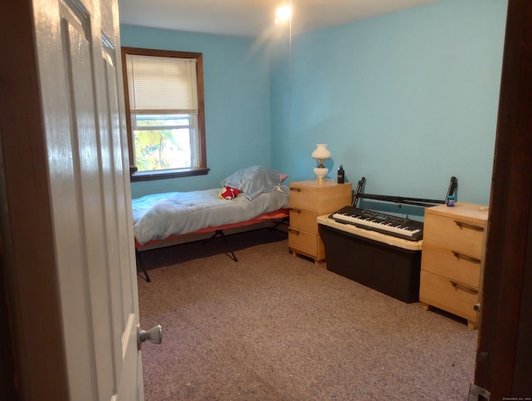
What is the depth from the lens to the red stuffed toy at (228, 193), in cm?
415.6
